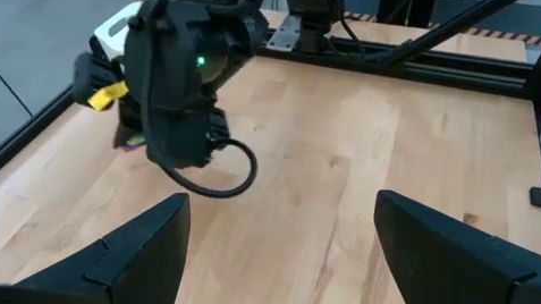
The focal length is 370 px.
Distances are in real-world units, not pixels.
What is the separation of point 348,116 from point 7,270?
50.3 cm

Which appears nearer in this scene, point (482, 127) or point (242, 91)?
point (482, 127)

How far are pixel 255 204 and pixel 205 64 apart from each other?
24.6cm

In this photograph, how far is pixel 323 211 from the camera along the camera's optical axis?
18.14 inches

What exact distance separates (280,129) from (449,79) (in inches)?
11.63

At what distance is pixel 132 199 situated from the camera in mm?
483

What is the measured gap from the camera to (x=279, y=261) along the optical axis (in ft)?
1.37

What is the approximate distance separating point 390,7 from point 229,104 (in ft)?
1.91

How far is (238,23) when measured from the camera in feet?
0.98

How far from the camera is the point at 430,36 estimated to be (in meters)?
0.58

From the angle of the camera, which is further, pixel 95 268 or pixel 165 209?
pixel 165 209

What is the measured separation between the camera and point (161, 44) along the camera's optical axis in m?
0.26

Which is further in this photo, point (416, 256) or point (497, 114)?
point (497, 114)

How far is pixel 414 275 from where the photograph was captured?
0.09 metres

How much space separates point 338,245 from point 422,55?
1.319 ft

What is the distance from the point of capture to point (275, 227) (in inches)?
17.61

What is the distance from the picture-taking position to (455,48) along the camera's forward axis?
2.253 ft

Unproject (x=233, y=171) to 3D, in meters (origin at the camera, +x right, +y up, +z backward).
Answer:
(-0.053, -0.027, -0.510)

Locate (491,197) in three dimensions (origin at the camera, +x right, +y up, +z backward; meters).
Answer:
(0.272, -0.057, -0.467)

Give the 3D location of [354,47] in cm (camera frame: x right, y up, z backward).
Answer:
(15.4, 19.3, -68.4)

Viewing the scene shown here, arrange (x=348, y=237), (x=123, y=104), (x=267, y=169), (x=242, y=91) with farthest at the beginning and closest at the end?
(x=242, y=91) → (x=267, y=169) → (x=348, y=237) → (x=123, y=104)

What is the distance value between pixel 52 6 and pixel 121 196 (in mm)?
3066

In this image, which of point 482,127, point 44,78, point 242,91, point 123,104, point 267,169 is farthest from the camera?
point 44,78
